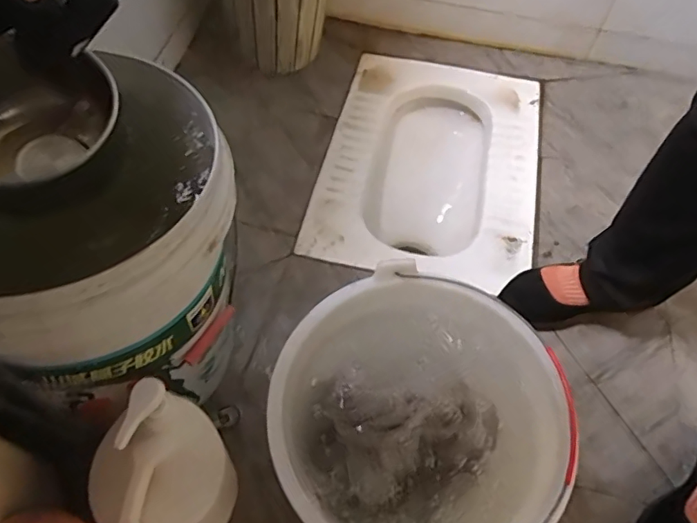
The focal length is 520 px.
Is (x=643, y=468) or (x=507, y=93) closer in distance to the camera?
(x=643, y=468)

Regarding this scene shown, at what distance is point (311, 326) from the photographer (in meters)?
0.56

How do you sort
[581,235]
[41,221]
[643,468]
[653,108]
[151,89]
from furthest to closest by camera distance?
[653,108], [581,235], [643,468], [151,89], [41,221]

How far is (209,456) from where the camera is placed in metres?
0.53

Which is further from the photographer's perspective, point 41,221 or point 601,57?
point 601,57

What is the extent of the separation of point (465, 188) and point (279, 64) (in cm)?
46.6

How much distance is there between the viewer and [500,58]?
1161 mm

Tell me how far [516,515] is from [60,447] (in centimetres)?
53.7

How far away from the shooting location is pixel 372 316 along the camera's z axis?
2.028 feet

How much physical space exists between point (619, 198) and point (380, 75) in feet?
1.81

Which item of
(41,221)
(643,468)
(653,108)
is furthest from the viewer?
(653,108)

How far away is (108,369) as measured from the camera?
1.637 ft

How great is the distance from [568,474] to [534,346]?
0.428 feet

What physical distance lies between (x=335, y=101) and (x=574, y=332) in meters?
0.65

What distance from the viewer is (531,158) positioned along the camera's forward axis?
3.376ft

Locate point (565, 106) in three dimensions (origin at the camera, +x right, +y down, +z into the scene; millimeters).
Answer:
(451, -321, 1086)

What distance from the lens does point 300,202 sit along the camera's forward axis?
0.94 meters

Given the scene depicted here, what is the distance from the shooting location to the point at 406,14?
1.15m

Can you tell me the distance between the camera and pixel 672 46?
1.06 m

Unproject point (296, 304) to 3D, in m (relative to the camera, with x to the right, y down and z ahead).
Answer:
(-0.080, 0.065, 0.800)

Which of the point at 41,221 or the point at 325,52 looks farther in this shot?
the point at 325,52

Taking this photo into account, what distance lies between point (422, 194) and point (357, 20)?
44.5 centimetres

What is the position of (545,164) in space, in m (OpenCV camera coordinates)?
(0.379, -0.187, 1.006)
